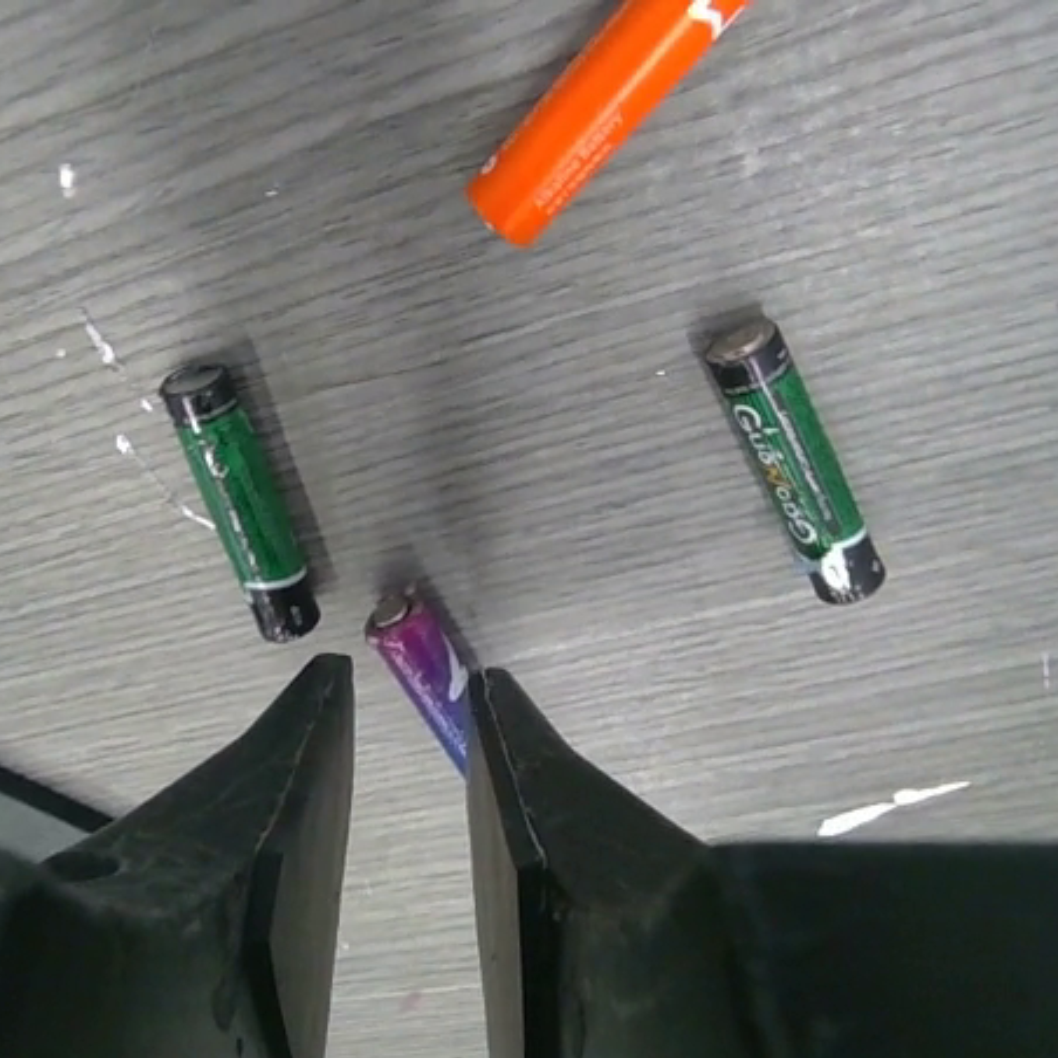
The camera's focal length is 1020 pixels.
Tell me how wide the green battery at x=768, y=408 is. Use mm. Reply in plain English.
Close to 10 millimetres.
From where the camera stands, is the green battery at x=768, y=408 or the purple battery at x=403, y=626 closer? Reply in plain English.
Pretty sure it's the green battery.
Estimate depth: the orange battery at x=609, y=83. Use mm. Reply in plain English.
Around 109 millimetres.
